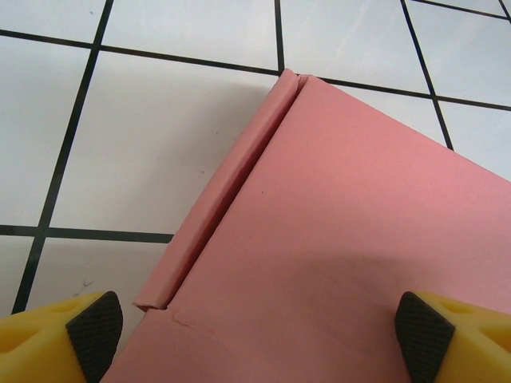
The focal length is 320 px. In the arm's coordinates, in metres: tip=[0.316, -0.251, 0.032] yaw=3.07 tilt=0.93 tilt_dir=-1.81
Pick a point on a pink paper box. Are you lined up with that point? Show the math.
Pink paper box: pixel (281, 237)
Spot straight below the gripper: (240, 316)
Gap right in the picture ≈ 0.007 m
Gap up in the picture ≈ 0.021 m
Picture right, in the arm's axes = (cos(yaw), sin(yaw)) = (cos(3.07), sin(3.07)) = (-0.997, 0.072)
Picture up, in the arm's axes = (-sin(yaw), cos(yaw)) = (-0.072, -0.997)
Move = gap right × picture right + gap up × picture up = 0.007 × (-0.997, 0.072) + 0.021 × (-0.072, -0.997) = (-0.008, -0.020) m
Target = tip + move = (0.316, -0.251) + (-0.008, -0.020) = (0.308, -0.271) m
Length of the move = √((-0.008)² + (-0.020)²) = 0.022 m
Lined up (within 0.02 m)? 0.022 ≥ 0.02, so no
